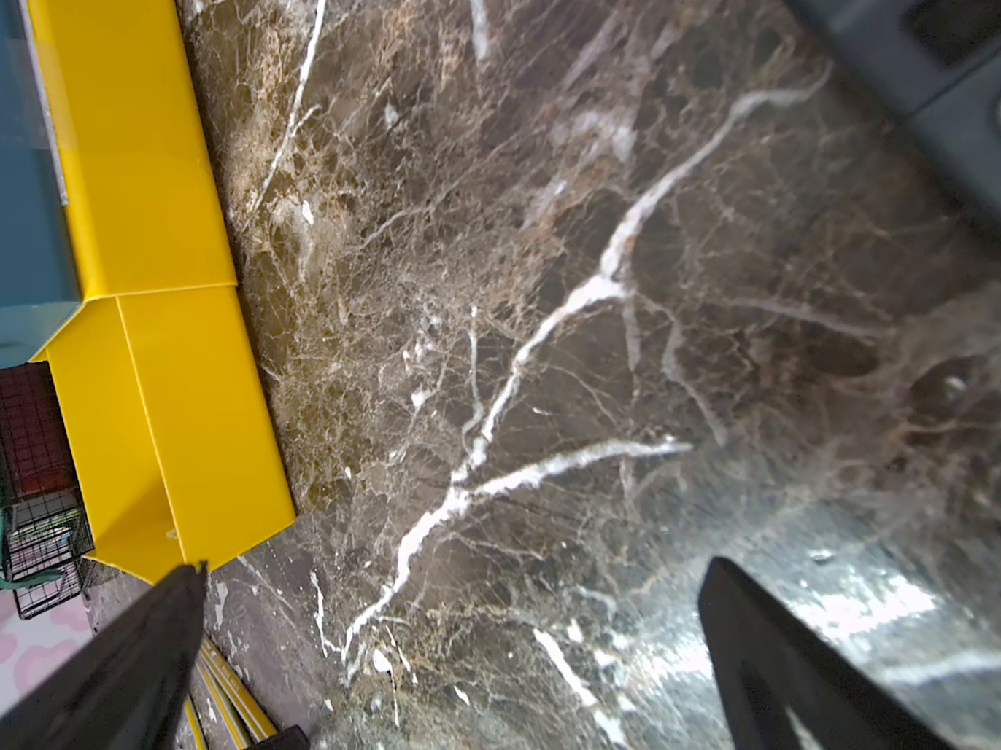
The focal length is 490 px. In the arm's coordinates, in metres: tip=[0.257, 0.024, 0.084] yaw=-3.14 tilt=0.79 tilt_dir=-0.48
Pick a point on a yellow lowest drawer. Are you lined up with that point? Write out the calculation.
Yellow lowest drawer: pixel (177, 460)
Going straight down, the gripper lands at: (608, 466)
Error right in the image ≈ -0.188 m
Error up in the image ≈ -0.035 m
Image right, in the arm's axes = (cos(yaw), sin(yaw)) = (cos(-3.14), sin(-3.14)) = (-1.000, -0.002)
Image up, in the arm's axes = (-sin(yaw), cos(yaw)) = (0.002, -1.000)
Move = error right × image right + error up × image up = -0.188 × (-1.000, -0.002) + (-0.035) × (0.002, -1.000) = (0.188, 0.035) m
New position = tip + move = (0.257, 0.024) + (0.188, 0.035) = (0.445, 0.059) m
Distance to move = √(0.188² + 0.035²) = 0.191 m
Lined up (within 0.02 m)? 0.191 ≥ 0.02, so no
